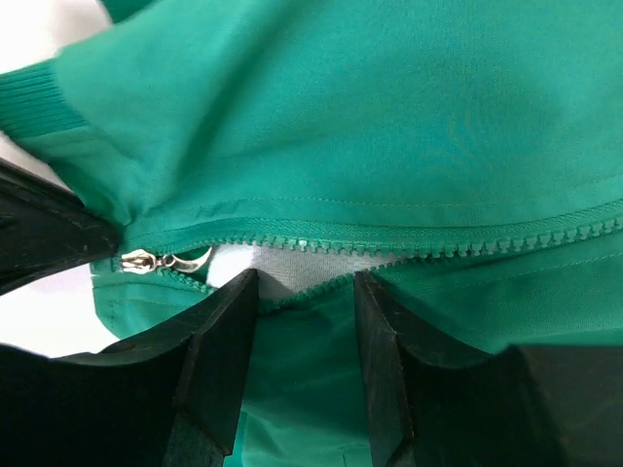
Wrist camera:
Is point (308, 277) farther from the camera than point (607, 116)?
Yes
point (87, 245) vs the zipper at (409, 244), which is further away
Reply in plain English.
I think point (87, 245).
From the camera, how far is point (248, 232) in centimetres? Reply in plain English.
Point (248, 232) sits about 12.2cm away.
the depth at point (442, 296) in centimetres? Reply in plain English.
Roughly 12.2cm from the viewpoint.
So how far away from us is point (182, 261) in this picture in centimetres? Reply in plain English.
14.4cm, roughly.
Determine the distance from the zipper at (409, 244) to point (87, 245). Answer in centimetres. Reply in plain English.
Looks like 11.6cm.
